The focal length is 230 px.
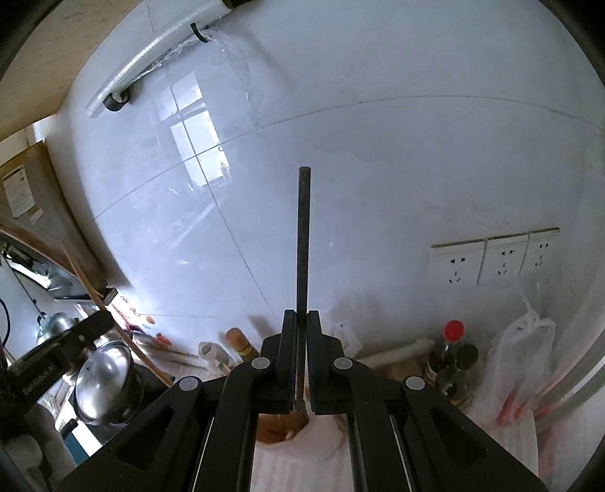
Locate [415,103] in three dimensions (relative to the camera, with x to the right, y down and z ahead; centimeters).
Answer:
(10.6, -14.2, 16.8)

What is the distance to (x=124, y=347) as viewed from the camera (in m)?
0.53

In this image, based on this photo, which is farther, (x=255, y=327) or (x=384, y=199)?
(x=255, y=327)

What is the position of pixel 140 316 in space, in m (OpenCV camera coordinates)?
(-0.453, 0.169, 0.535)

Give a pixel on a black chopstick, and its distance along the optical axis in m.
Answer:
(303,239), 0.102 m

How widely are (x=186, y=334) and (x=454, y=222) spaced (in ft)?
1.93

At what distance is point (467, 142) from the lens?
0.569 ft

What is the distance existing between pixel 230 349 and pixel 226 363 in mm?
61

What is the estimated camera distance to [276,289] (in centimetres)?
34.7

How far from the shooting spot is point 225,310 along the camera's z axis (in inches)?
16.16

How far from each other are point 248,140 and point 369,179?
13.3 cm

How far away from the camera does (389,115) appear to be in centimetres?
18.3

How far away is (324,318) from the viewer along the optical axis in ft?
1.18

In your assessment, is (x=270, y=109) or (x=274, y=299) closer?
(x=270, y=109)

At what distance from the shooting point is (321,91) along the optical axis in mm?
182

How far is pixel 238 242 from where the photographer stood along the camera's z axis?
0.31 m

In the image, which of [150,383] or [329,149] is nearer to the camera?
[329,149]

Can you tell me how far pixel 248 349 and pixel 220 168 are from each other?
304mm
